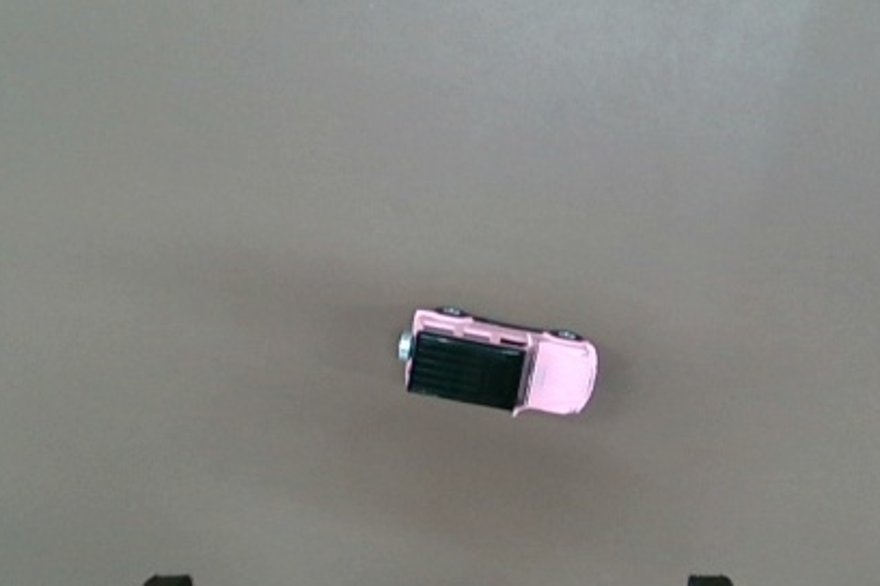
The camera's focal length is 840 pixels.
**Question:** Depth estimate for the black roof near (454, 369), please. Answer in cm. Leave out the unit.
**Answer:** 53.4

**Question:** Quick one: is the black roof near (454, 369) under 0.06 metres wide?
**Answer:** Yep

